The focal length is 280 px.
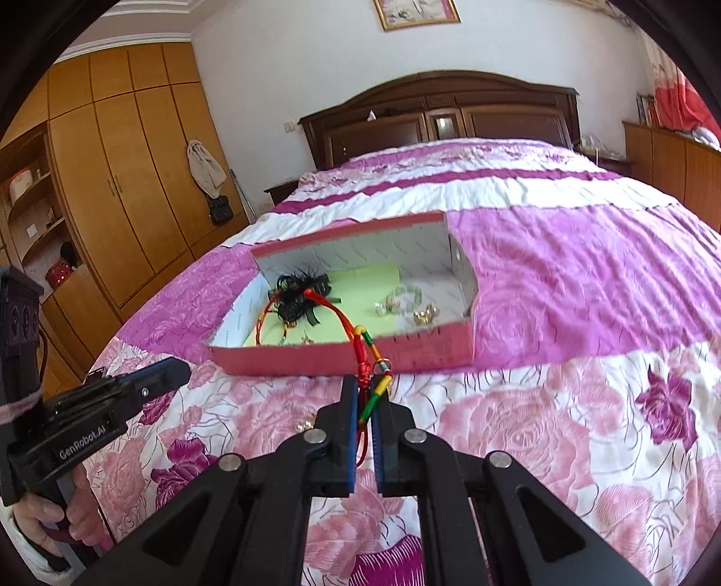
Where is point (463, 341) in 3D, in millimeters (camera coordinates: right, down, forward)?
(81, 23, 208)

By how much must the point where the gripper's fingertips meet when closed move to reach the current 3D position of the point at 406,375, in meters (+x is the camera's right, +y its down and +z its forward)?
(0.038, 0.017, 0.103)

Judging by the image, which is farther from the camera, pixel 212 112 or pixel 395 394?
pixel 212 112

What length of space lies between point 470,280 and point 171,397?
367 mm

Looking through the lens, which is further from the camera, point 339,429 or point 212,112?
point 212,112

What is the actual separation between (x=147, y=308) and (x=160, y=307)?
0.058m

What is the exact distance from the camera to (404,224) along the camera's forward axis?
309 millimetres

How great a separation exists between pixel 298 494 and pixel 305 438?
2.1 cm

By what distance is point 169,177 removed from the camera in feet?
5.056

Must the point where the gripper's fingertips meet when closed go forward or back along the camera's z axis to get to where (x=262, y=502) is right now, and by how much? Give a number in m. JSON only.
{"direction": "back", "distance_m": 0.078}

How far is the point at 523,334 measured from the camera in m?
0.223

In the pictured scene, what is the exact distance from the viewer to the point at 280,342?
318mm

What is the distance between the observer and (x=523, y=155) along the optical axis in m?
0.981

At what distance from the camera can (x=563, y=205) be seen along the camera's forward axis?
447 millimetres

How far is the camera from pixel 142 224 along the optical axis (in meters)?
1.407

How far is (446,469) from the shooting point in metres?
0.062

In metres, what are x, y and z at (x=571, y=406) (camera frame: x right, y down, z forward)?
(0.156, 0.069, 0.153)

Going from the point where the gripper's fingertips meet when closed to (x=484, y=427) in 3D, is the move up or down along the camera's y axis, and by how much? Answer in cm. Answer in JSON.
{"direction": "down", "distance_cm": 4.4}

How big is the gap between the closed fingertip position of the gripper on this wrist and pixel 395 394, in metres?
0.097

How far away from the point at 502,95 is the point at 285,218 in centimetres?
168.2

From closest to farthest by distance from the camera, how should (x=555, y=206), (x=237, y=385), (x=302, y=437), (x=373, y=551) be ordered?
(x=302, y=437) < (x=373, y=551) < (x=237, y=385) < (x=555, y=206)

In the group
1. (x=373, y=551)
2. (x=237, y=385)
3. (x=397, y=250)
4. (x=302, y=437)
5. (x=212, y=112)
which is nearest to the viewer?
(x=302, y=437)

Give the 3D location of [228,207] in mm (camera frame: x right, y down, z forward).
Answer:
(-1154, -924, 2086)

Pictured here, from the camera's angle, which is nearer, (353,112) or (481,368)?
(481,368)

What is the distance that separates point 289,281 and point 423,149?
1.334m

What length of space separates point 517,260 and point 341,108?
1922mm

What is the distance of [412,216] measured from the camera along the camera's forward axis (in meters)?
0.301
